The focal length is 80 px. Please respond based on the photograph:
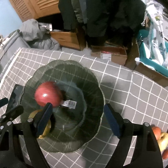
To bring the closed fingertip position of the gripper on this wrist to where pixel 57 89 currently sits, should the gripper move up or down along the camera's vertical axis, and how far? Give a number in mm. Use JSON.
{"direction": "up", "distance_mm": 21}

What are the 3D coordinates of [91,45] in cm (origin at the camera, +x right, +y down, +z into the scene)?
(7.1, -32.7, 62.0)

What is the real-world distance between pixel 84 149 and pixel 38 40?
0.830 m

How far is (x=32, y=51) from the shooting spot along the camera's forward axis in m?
0.301

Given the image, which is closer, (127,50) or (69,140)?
(69,140)

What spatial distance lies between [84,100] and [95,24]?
0.345m

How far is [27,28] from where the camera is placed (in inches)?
16.24

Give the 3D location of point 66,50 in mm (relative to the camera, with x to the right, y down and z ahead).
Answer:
(-183, -360, 785)

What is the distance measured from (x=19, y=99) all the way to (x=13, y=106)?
0.162 ft

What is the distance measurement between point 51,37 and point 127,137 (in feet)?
3.026

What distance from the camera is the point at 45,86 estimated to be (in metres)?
0.176

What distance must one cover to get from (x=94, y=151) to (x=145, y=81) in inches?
8.93

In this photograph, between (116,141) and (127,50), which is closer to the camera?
(116,141)

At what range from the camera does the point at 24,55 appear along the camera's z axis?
0.316 meters

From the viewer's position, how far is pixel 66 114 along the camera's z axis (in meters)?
0.201

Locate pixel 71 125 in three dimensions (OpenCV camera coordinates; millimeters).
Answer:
(-30, 109, 187)

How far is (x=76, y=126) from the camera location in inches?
7.23

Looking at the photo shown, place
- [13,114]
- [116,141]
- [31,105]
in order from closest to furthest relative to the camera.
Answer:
[13,114]
[116,141]
[31,105]

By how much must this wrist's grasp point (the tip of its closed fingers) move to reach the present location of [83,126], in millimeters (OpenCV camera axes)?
(10, 70, 50)

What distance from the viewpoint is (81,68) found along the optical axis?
0.741 feet

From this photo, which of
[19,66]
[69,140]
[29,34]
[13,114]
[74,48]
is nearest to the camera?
[13,114]

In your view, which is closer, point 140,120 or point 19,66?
point 140,120

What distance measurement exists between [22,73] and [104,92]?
35.7 cm

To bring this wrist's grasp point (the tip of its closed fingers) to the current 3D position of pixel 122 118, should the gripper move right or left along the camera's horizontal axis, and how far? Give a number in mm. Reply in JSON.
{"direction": "right", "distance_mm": 52}

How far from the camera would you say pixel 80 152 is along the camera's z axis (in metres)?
0.146

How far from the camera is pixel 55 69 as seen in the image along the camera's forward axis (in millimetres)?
256

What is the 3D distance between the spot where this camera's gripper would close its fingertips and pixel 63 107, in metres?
0.097
